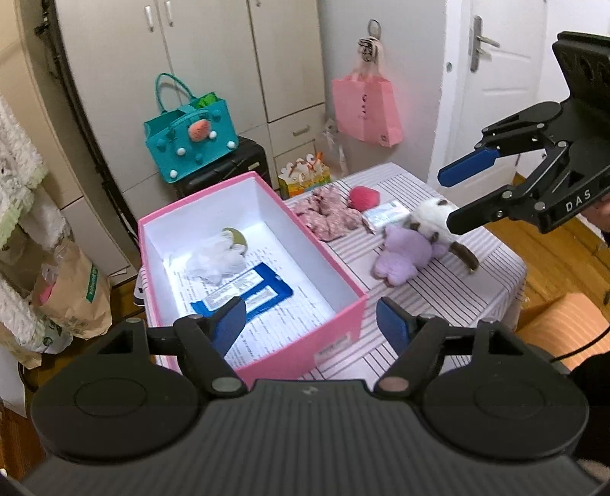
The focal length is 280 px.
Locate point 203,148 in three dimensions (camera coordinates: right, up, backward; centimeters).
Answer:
(-35.0, 29.5, -88.2)

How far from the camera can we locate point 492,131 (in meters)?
0.198

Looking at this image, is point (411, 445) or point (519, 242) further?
point (519, 242)

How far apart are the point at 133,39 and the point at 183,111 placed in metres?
0.346

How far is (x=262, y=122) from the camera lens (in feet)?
3.880

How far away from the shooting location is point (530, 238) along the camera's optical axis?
1237mm

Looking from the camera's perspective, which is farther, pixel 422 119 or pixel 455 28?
pixel 422 119

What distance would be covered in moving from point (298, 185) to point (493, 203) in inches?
49.20

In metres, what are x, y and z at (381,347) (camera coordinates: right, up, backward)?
(0.093, -0.141, -0.334)

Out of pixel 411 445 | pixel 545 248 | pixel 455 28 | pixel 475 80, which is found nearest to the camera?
pixel 411 445

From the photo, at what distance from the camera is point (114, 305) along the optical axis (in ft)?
3.721

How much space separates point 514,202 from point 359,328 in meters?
0.223

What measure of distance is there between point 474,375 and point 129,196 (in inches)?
46.53

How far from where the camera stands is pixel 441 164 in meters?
1.018

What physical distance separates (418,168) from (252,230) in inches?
31.93

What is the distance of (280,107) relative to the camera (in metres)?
1.193

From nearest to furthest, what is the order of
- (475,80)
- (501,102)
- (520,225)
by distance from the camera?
(475,80)
(501,102)
(520,225)

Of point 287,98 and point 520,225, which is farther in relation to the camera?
point 520,225

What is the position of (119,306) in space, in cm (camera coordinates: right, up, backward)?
(-91.8, -34.0, -113.2)

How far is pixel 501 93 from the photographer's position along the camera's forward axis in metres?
0.926

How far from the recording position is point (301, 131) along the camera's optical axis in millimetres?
1348

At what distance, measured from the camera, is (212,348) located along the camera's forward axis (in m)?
0.078

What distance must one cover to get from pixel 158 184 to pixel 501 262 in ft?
3.732
